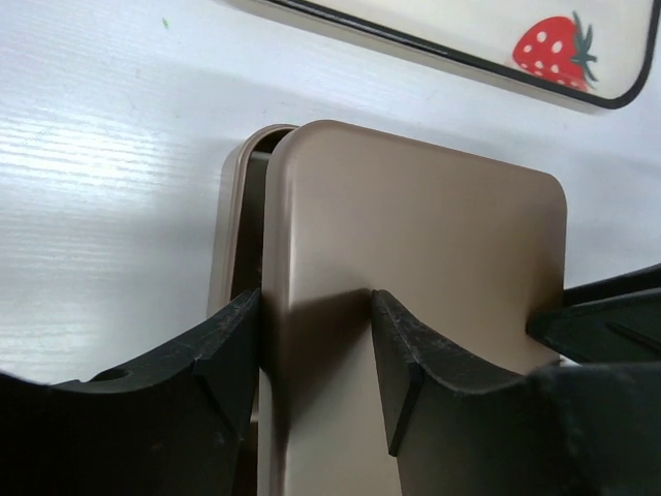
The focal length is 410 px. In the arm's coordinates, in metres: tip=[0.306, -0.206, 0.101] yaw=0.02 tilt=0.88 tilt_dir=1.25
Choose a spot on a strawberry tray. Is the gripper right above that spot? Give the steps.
Strawberry tray: pixel (584, 51)
Spot straight below the gripper: (317, 297)
Gap right in the picture ≈ 0.243 m
Gap up in the picture ≈ 0.156 m
Picture right, in the arm's axes = (cos(yaw), sin(yaw)) = (cos(0.02), sin(0.02)) = (1.000, 0.020)
Picture up, in the arm's axes = (-sin(yaw), cos(yaw)) = (-0.020, 1.000)
Move = gap right * picture right + gap up * picture up = 0.243 * (1.000, 0.020) + 0.156 * (-0.020, 1.000) = (0.240, 0.161) m
Target = tip + move = (0.306, -0.206) + (0.240, 0.161) = (0.546, -0.045) m
Distance to move = sqrt(0.240^2 + 0.161^2) = 0.289 m
Lined up (within 0.02 m)? 0.289 >= 0.02, so no
